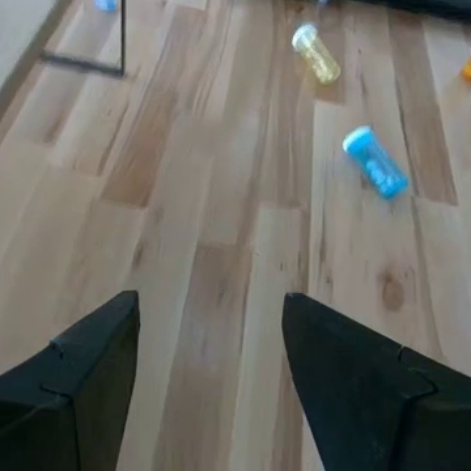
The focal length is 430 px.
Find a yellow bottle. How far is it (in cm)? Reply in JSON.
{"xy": [306, 43], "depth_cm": 44.7}
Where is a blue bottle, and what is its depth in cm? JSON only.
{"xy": [363, 145], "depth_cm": 37.4}
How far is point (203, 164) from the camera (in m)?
0.369
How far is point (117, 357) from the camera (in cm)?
7.9
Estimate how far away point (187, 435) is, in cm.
25.8
